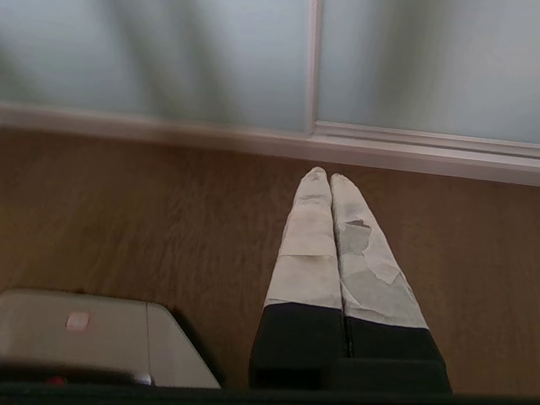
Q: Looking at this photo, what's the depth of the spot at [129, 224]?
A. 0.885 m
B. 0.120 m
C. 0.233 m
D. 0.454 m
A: A. 0.885 m
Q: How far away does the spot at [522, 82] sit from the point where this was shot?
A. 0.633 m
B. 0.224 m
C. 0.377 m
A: A. 0.633 m
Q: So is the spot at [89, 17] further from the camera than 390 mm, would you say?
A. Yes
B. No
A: A. Yes
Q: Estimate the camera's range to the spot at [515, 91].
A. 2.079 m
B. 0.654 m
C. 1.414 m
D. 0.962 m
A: B. 0.654 m
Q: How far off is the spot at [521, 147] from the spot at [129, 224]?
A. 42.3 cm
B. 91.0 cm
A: B. 91.0 cm
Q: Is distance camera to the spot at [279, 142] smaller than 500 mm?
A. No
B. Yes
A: A. No
